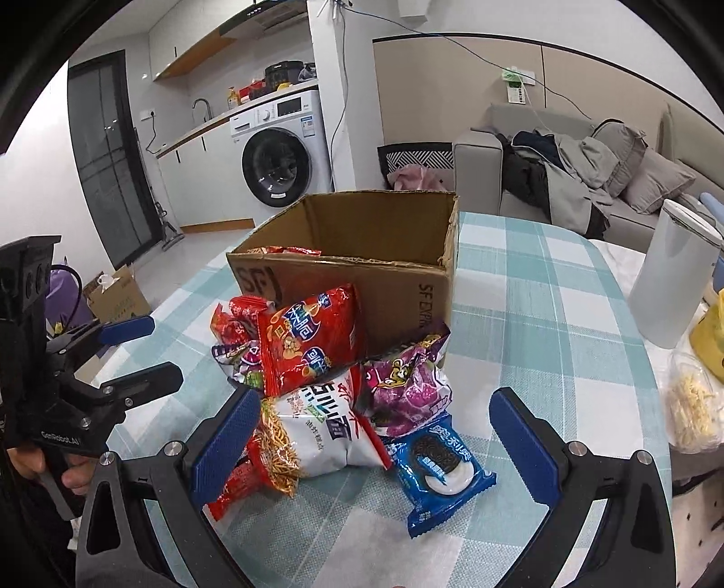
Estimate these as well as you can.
(1) Quick check: how far is the spot at pixel x=201, y=358 from the box at x=362, y=272? Reply in plain English.
Solution: The vector from the spot at pixel x=201, y=358 to the box at x=362, y=272 has a length of 0.241 m.
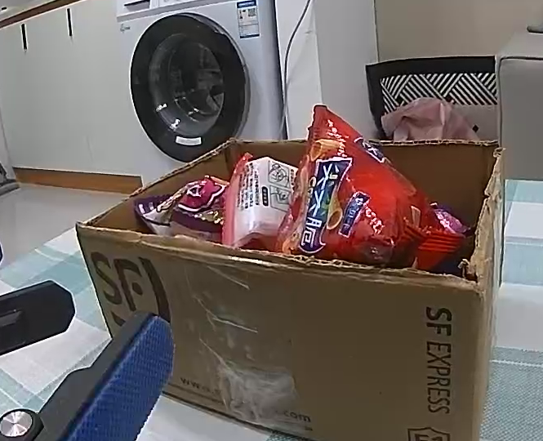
(2) Quick check: how far is the spot at pixel x=482, y=133 from the spot at pixel x=527, y=86? Reply in plain English.
Solution: The vector from the spot at pixel x=482, y=133 to the spot at pixel x=527, y=86 has a length of 0.857 m.
